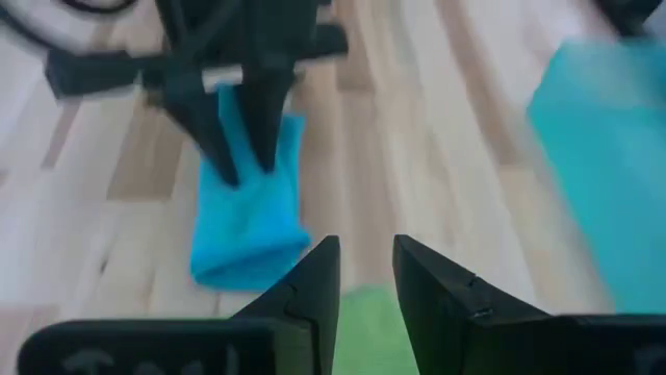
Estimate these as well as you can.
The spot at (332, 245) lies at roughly 9.6 centimetres from the camera.
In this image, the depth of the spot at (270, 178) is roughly 24.4 centimetres.
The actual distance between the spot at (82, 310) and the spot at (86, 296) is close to 0.9 centimetres.
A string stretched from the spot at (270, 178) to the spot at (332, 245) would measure 15.7 centimetres.
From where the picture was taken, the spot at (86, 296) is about 20.6 centimetres away.
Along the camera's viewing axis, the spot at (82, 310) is 20.1 centimetres out.
